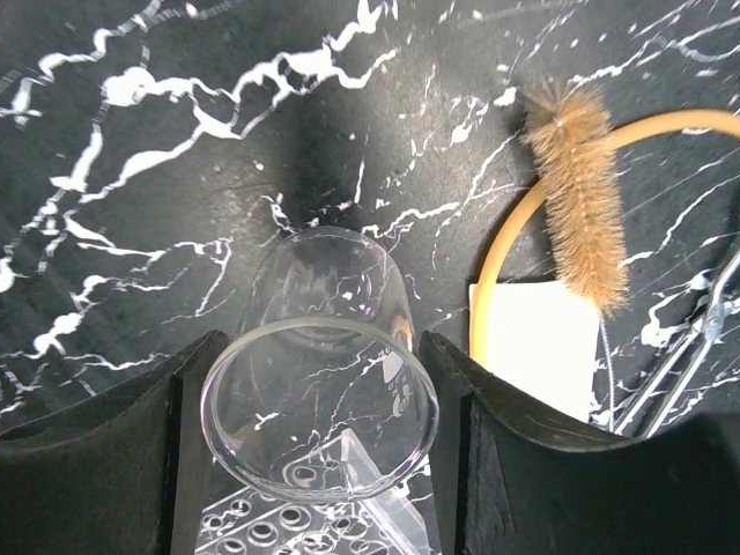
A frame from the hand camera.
How long is the brush @ (567, 116) please?
A) 193 mm
B) 41 mm
C) 420 mm
D) 88 mm
D
How far away does the brush @ (567, 116) sit from the point where this was shot?
A) 781 mm
B) 82 mm
C) 369 mm
D) 174 mm
D
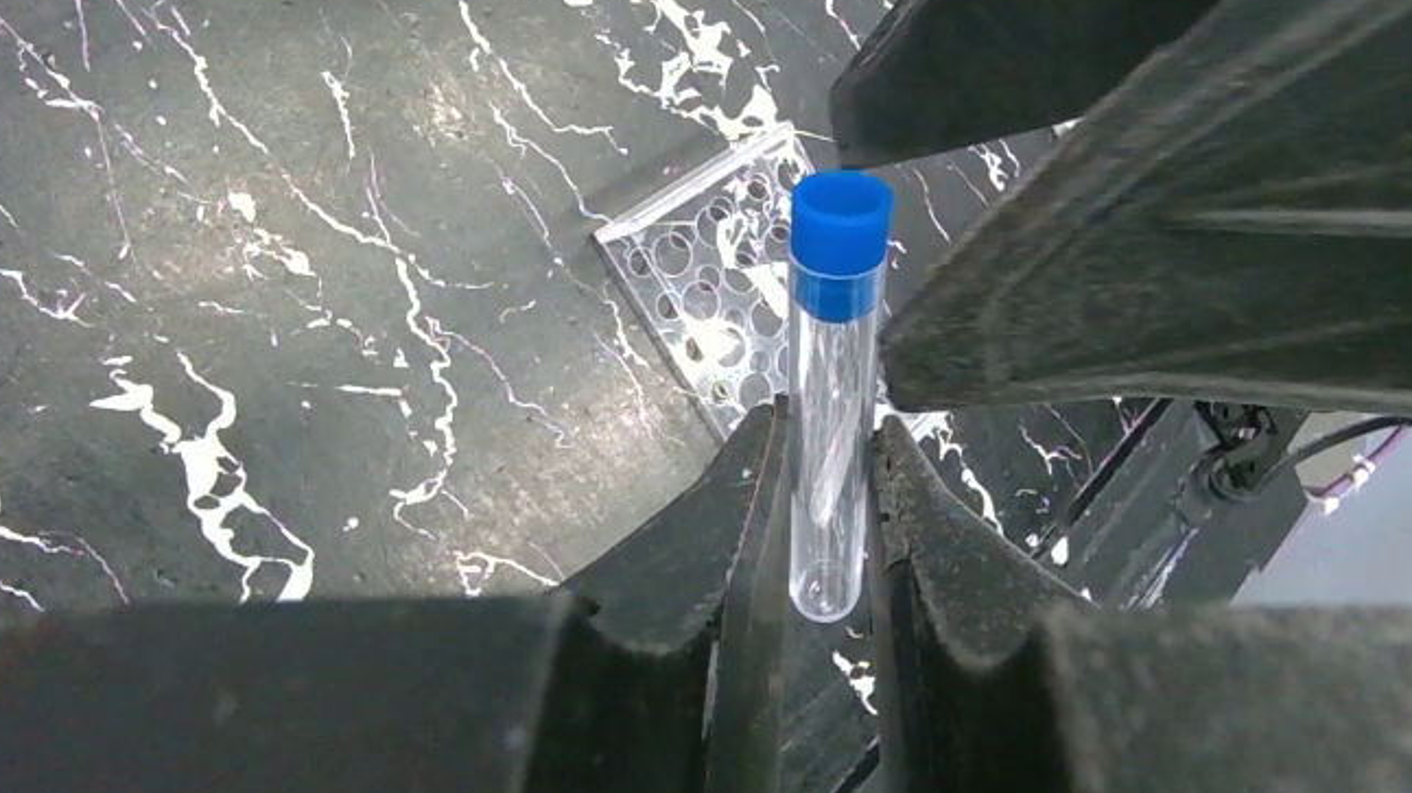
How long is the blue cap @ (842, 199) please?
19 mm
How far away does the blue cap @ (842, 199) sit from the point where this was shot?
A) 168 mm
B) 245 mm
C) 116 mm
C
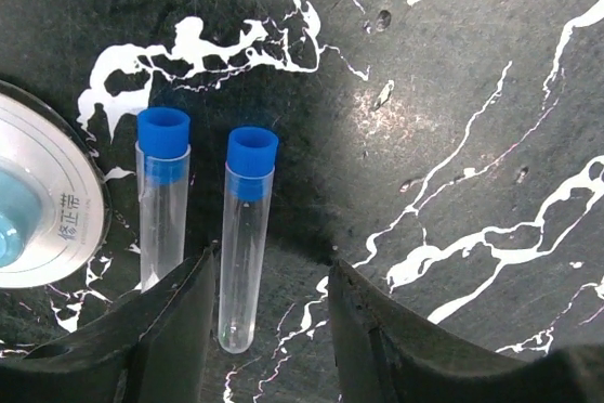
How far away does the blue cap @ (163, 124) sit from the point where this was shot?
A) 73 mm
B) 118 mm
C) 45 mm
B
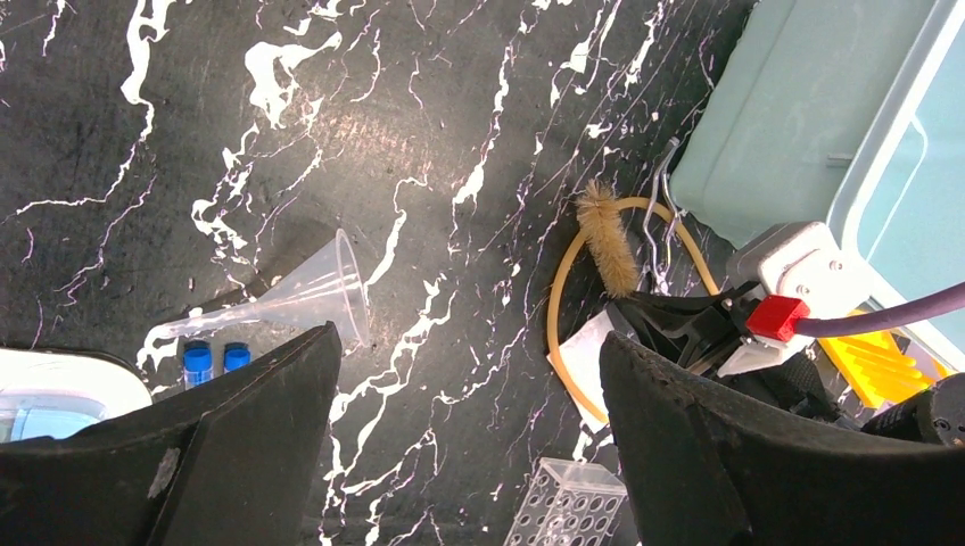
How far away does the small brush @ (598, 211) sit from the point where this was shot?
A) 349 mm
B) 622 mm
A
